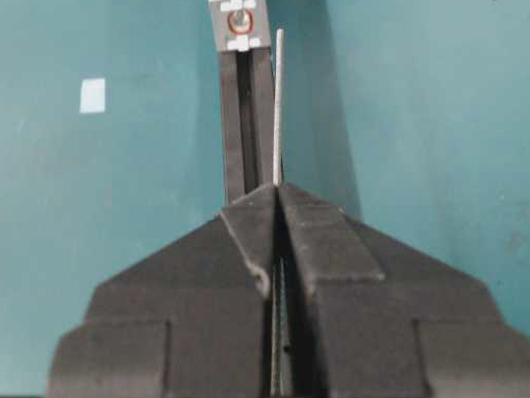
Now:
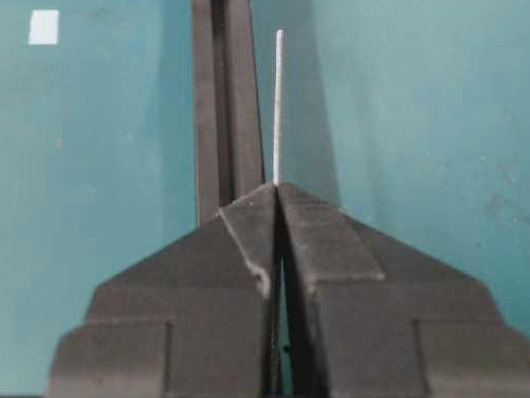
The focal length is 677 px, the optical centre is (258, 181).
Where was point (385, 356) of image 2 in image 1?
on the gripper
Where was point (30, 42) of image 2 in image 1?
[81, 111]
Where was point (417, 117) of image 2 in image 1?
[437, 161]
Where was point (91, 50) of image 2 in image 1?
[135, 115]
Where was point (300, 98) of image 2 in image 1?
[327, 149]
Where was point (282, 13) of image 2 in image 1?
[308, 67]
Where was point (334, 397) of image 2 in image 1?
on the gripper
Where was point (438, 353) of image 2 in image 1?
on the gripper
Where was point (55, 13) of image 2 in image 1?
[103, 81]
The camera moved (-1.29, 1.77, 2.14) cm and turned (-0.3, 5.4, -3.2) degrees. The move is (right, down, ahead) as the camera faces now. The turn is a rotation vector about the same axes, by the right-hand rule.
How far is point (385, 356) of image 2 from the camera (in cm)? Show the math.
Same point in image 1: it moves with the camera, so can't triangulate
Depth ≈ 7.8 cm
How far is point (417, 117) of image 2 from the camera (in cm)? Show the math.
Same point in image 1: (437, 161)
Lens distortion: small
With the camera's turn undone = (437, 161) rotated by (0.3, -5.4, 3.2) degrees = (371, 166)
Disparity in y = 166 - 117 = 49 px
Pixels from centre = 166 - 181 = -15 px
Depth = (focal length · move down - pixels from centre · move ahead) / disparity = (677 · 1.77 - (-15) · 2.14) / 49 = (1198.29 - (-32.1)) / 49 = 1230.39 / 49 = 25.1 cm
